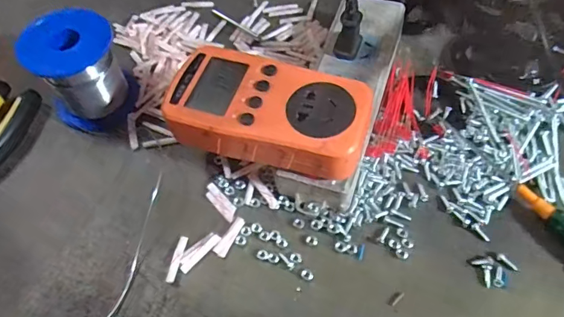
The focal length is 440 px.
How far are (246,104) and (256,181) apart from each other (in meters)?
0.064

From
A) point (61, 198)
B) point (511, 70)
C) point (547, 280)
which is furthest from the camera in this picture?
point (511, 70)

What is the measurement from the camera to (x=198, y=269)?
0.284 meters

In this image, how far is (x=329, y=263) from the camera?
28.3 centimetres

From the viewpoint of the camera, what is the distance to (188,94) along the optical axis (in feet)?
0.907

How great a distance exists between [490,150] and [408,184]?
0.065 m

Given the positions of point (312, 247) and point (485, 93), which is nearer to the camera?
point (312, 247)

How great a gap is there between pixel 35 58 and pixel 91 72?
35 millimetres

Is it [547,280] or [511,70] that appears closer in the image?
[547,280]

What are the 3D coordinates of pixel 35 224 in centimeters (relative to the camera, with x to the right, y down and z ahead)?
(-16.6, 4.4, 30.0)

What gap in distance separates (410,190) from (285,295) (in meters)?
0.110

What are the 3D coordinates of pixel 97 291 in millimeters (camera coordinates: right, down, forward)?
(-117, 84, 281)

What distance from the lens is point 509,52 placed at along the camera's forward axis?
0.361m

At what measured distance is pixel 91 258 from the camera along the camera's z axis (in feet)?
0.955

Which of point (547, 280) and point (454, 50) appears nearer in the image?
point (547, 280)

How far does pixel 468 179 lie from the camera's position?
30.6 centimetres

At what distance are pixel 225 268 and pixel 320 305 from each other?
0.064m

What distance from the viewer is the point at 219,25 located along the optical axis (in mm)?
390

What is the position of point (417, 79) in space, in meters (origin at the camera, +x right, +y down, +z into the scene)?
(0.108, -0.063, 0.356)

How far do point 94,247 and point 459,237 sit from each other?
9.43 inches

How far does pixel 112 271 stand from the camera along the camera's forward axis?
0.287 m

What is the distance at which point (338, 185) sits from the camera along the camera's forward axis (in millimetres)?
276

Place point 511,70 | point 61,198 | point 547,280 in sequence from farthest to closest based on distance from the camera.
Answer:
1. point 511,70
2. point 61,198
3. point 547,280
